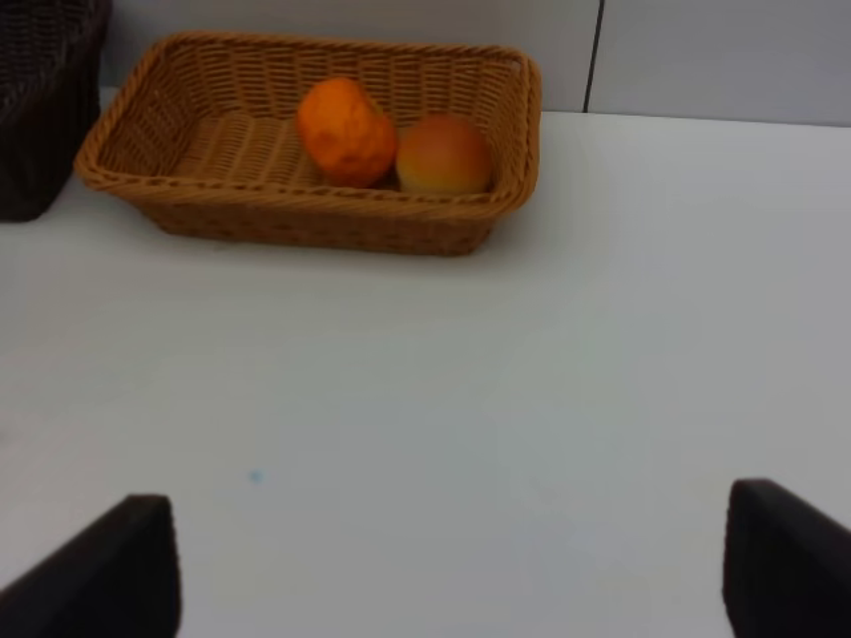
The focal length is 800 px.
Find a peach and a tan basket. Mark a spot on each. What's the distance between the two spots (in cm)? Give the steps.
Peach: at (444, 153), depth ≈ 49.1 cm
Tan basket: at (196, 145), depth ≈ 57.8 cm
Offset across the image ≈ 17.8 cm
Depth offset = 57.8 - 49.1 = 8.7 cm
Total distance = sqrt(offset across the image^2 + depth offset^2) = sqrt(17.8^2 + 8.7^2) = 19.8 cm
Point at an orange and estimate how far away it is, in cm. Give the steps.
Position in the image: (347, 133)
Edges: (308, 92), (382, 176)
Apparent size = sqrt((382 - 308)^2 + (176 - 92)^2) = 112 px
Physical size ≈ 7.0 cm
Depth = focal length * physical size / apparent size = 800 * 7.0 / 112 = 50.0 cm
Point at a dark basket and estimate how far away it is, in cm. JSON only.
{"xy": [45, 126], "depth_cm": 51.3}
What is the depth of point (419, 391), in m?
0.428
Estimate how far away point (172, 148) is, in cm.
56.0
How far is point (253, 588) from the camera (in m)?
0.354
